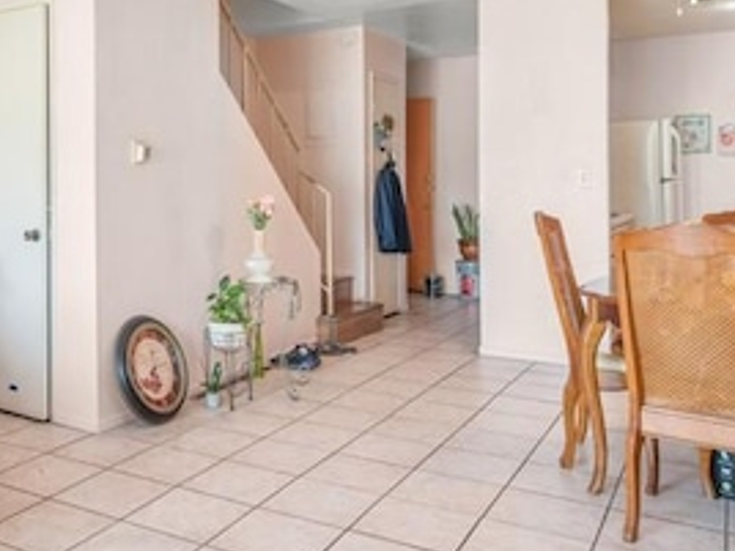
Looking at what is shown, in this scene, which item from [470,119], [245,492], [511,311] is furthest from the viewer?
[470,119]

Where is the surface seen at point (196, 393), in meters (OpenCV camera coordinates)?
(-1.00, 0.67, 4.61)

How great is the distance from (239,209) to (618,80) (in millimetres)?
4505

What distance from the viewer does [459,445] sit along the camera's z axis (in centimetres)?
407

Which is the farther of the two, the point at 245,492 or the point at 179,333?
the point at 179,333

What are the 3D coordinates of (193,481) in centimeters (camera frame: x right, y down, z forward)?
(-74, 85, 339)

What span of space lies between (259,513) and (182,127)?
2.21 meters

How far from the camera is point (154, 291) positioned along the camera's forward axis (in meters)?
4.21

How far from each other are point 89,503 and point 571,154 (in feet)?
12.8

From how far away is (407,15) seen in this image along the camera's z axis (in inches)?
251

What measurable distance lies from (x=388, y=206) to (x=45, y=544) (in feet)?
16.0

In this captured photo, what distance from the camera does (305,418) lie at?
436cm

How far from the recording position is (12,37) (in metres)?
3.74

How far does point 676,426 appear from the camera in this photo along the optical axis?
3.16 m

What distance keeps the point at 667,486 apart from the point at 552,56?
2.95m

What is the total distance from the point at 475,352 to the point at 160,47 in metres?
3.24

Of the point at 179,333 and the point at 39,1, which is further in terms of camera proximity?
the point at 179,333

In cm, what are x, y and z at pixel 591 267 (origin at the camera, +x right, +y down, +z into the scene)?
(139, -9, 573)

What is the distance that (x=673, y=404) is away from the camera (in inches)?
124

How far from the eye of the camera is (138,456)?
142 inches

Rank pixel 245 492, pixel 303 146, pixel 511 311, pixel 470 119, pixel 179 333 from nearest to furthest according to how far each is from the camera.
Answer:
1. pixel 245 492
2. pixel 179 333
3. pixel 511 311
4. pixel 303 146
5. pixel 470 119

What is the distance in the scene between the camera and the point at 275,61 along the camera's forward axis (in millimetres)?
7049

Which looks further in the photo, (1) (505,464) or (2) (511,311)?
(2) (511,311)
